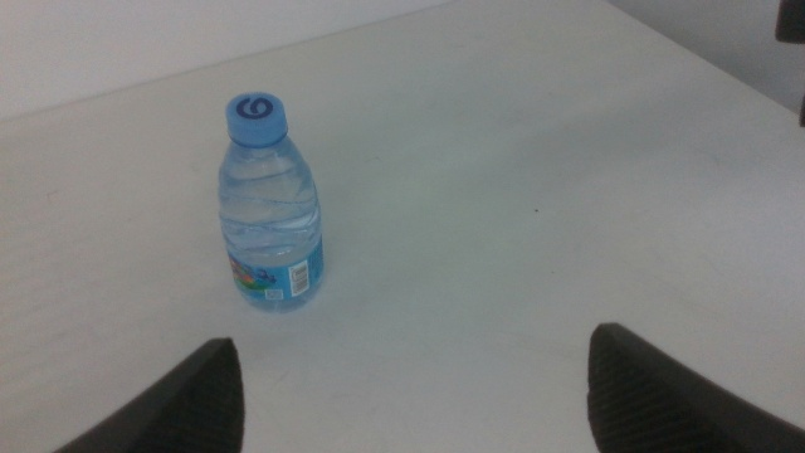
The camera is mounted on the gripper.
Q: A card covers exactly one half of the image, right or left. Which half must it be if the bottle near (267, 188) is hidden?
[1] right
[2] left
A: [2]
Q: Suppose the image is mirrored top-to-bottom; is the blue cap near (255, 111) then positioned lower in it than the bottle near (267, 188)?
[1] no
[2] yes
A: [2]
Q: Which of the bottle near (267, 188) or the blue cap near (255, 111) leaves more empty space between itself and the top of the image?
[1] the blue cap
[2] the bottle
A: [2]
